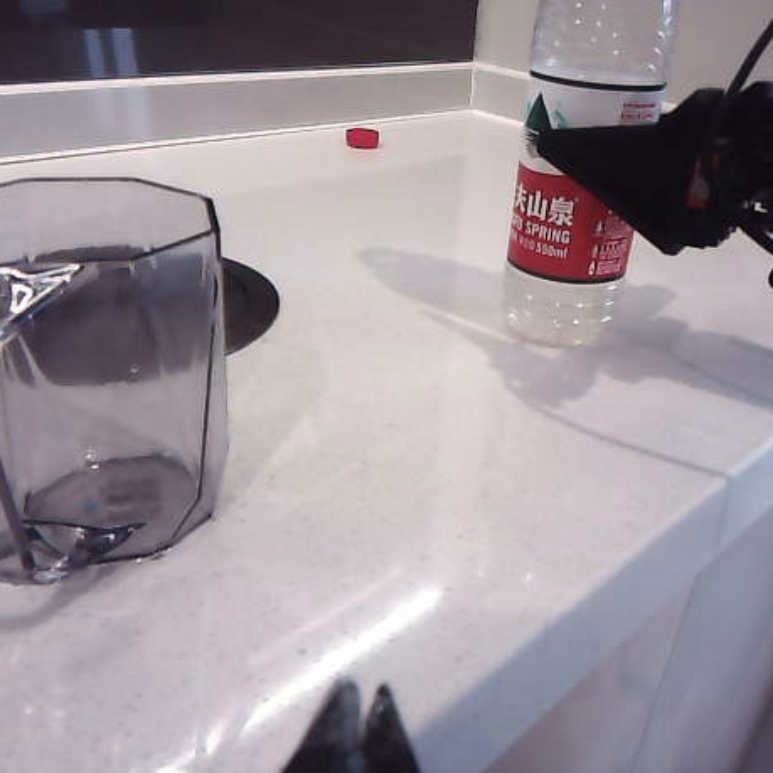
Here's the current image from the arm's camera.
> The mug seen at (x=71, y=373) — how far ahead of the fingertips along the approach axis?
10.5cm
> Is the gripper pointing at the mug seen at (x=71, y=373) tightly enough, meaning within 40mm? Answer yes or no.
no
